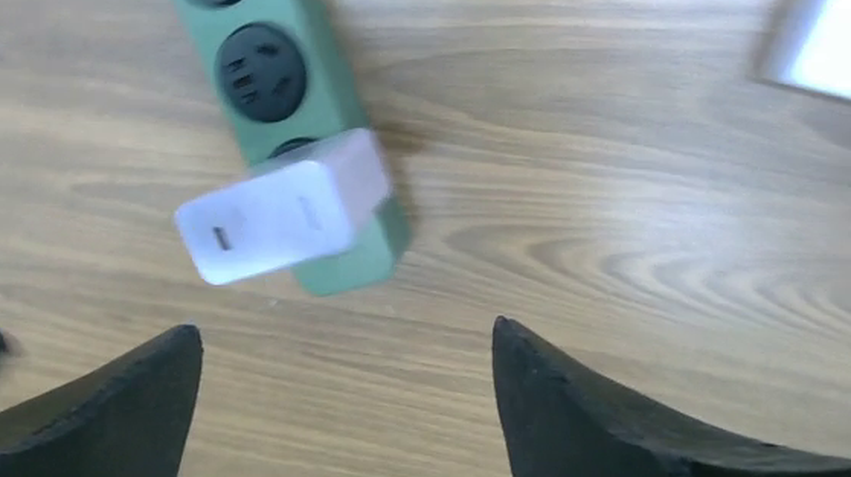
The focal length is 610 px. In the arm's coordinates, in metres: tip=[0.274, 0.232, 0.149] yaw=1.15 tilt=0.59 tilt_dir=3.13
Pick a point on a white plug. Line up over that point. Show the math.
White plug: pixel (307, 201)
Spot straight below the gripper: (427, 210)
Gap right in the picture ~ -0.021 m
Gap up in the picture ~ 0.025 m
Picture right, in the arm's axes = (cos(yaw), sin(yaw)) = (cos(1.15), sin(1.15)) = (0.408, 0.913)
Picture up, in the arm's axes = (-sin(yaw), cos(yaw)) = (-0.913, 0.408)
Move = gap right * picture right + gap up * picture up = -0.021 * (0.408, 0.913) + 0.025 * (-0.913, 0.408) = (-0.031, -0.009) m
New position = tip + move = (0.274, 0.232) + (-0.031, -0.009) = (0.243, 0.223) m
Distance to move = sqrt((-0.031)**2 + (-0.009)**2) = 0.032 m
Already lined up (within 0.02 m)? 0.032 >= 0.02, so no
